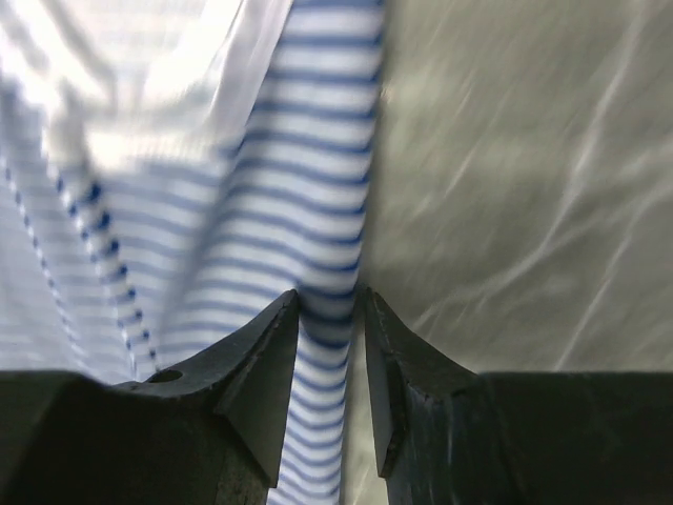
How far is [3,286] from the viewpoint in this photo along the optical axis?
0.20 m

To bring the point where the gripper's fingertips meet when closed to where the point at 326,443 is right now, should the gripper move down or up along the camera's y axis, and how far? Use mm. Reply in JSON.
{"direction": "down", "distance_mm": 64}

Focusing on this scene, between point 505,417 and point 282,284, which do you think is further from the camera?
point 282,284

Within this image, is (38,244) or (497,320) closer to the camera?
(497,320)

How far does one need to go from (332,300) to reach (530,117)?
0.09m

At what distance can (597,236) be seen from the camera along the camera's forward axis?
0.12 m

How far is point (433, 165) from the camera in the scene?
12.9 cm

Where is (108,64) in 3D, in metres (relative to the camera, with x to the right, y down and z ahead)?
(-0.083, -0.065, 0.144)

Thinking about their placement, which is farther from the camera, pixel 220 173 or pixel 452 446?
pixel 220 173

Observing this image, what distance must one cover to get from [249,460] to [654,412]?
2.91 inches

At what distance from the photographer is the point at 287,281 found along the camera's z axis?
0.503 ft

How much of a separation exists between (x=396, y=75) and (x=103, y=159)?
0.375 ft

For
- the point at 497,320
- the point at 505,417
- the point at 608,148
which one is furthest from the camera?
the point at 497,320

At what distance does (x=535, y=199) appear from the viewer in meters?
0.12

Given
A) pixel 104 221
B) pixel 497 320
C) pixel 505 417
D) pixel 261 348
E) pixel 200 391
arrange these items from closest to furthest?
pixel 505 417 → pixel 200 391 → pixel 261 348 → pixel 497 320 → pixel 104 221

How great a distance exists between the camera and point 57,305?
0.626ft

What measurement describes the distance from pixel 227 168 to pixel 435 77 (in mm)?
75

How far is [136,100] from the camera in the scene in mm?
145

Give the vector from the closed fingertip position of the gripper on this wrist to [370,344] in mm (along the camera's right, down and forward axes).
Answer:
(14, 13, -10)

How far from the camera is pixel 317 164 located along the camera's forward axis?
0.14m

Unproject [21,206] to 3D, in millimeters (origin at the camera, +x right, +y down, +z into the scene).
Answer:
(-139, -19, 175)

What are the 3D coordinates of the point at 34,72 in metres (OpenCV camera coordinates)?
(-0.115, -0.066, 0.152)

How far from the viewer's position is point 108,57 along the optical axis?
143mm

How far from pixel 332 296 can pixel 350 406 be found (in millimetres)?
52

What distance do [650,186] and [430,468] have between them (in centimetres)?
10.6

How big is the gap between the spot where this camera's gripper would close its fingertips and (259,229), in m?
0.04

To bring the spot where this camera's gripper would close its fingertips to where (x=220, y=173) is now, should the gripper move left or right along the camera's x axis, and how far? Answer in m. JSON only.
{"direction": "left", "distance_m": 0.039}
